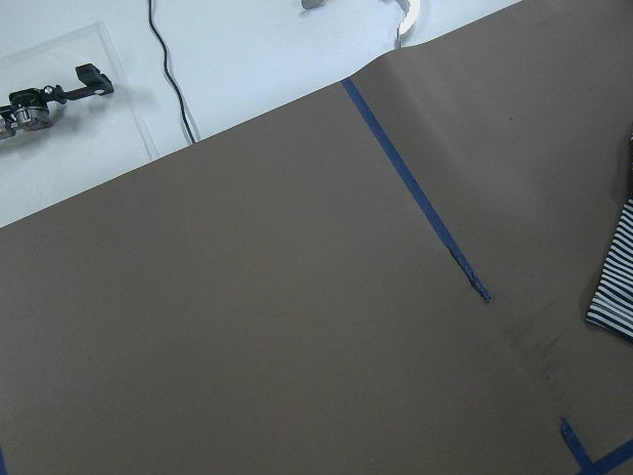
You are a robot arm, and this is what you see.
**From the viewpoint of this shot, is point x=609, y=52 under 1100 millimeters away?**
yes

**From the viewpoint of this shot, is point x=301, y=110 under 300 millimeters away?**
no

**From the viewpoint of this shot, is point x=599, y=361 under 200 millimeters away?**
no

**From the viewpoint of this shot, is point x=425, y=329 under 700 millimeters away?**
yes

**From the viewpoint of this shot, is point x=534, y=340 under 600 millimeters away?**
yes

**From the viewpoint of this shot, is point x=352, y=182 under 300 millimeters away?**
no

